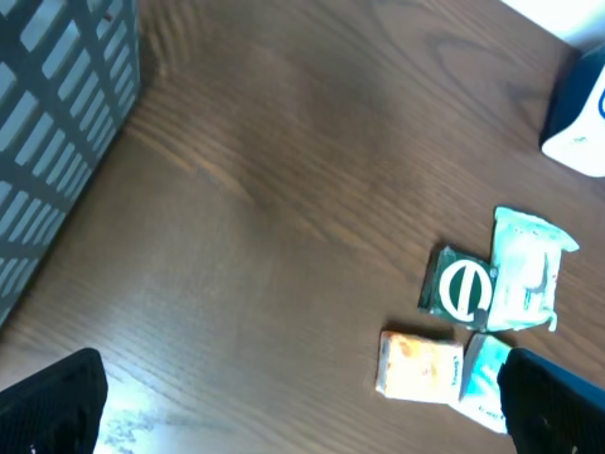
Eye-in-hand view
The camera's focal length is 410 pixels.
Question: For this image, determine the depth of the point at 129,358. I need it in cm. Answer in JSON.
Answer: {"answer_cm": 32.9}

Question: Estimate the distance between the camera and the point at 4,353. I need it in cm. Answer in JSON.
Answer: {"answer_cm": 30.9}

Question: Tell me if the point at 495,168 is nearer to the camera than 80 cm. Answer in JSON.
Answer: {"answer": true}

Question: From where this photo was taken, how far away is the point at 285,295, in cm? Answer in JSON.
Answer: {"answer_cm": 36.6}

